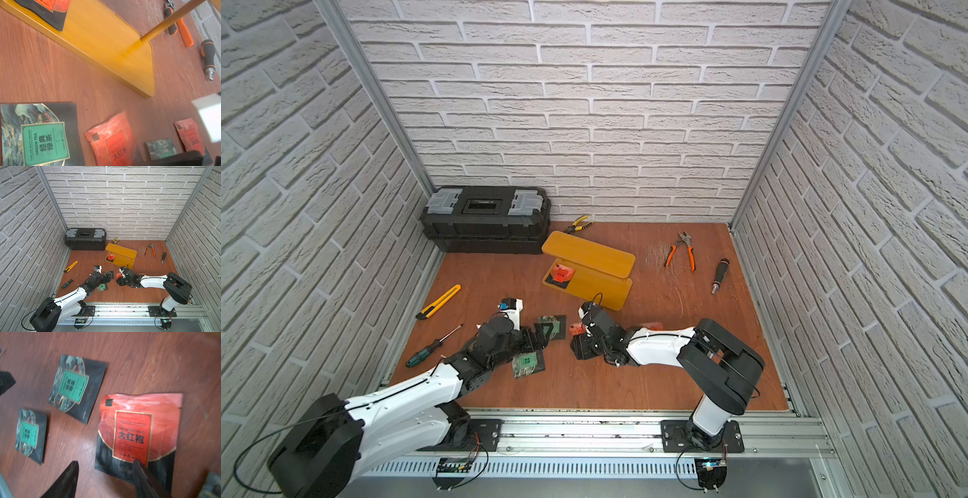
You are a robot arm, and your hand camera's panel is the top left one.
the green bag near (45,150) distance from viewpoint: 15.0 cm
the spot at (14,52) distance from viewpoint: 16.9 cm
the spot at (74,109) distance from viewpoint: 19.5 cm
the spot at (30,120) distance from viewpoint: 15.1 cm
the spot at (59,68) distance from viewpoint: 20.8 cm
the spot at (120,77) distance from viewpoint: 27.9 cm
